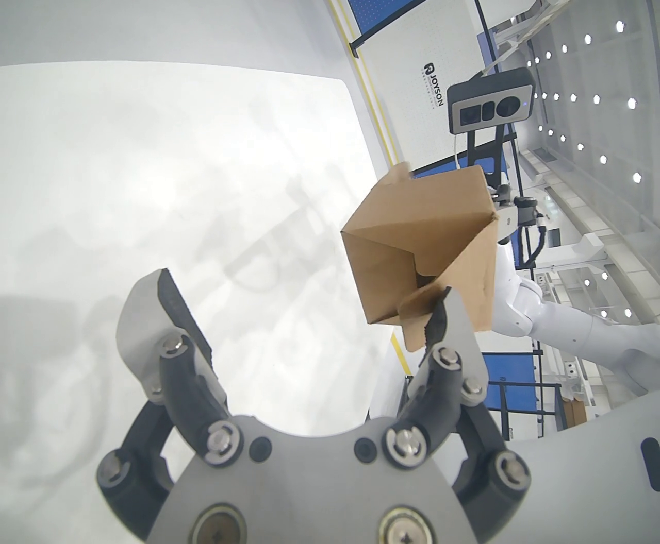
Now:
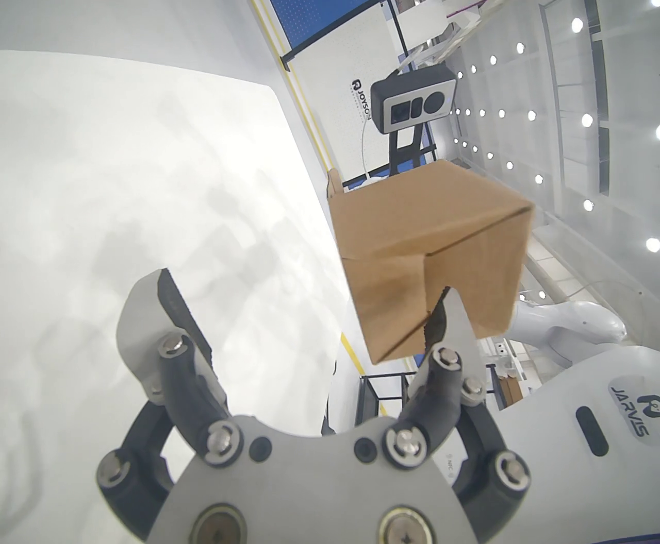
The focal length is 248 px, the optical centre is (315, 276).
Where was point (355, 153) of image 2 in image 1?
[422, 140]
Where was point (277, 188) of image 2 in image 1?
[343, 182]
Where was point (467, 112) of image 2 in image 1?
[555, 96]
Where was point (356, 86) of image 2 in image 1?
[428, 70]
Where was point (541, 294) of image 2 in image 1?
[627, 312]
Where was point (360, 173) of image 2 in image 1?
[429, 162]
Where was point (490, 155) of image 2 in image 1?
[580, 147]
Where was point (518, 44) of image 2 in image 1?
[618, 22]
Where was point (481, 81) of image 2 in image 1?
[573, 62]
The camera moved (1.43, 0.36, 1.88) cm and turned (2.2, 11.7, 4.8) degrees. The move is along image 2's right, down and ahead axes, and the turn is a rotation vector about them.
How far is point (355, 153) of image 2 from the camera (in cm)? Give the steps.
Match in image 1: (422, 140)
Lens distortion: small
With the camera's turn undone = (422, 140) rotated by (-2.2, -11.7, -4.8) degrees = (354, 154)
Shift in x = 354 − 355 = -1 px, too small to triangulate
Depth by eye ≈ 276.3 cm
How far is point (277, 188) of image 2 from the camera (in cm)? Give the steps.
Match in image 1: (343, 182)
Lens distortion: small
With the camera's turn undone = (343, 182) rotated by (-2.2, -11.7, -4.8) degrees = (285, 193)
Shift in x = 285 − 277 = 8 px, too small to triangulate
Depth by eye ≈ 49.7 cm
